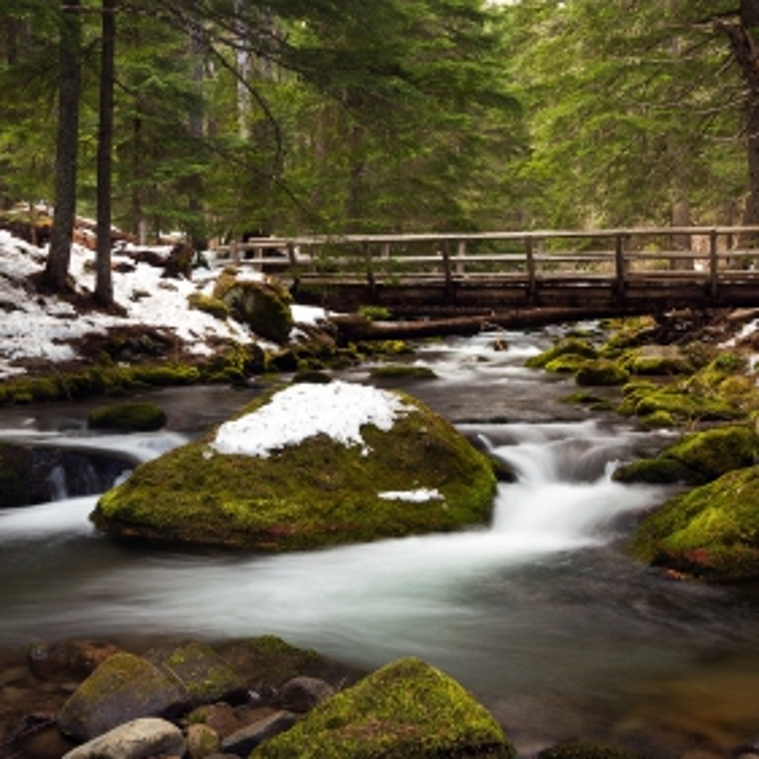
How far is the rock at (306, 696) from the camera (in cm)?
397.7
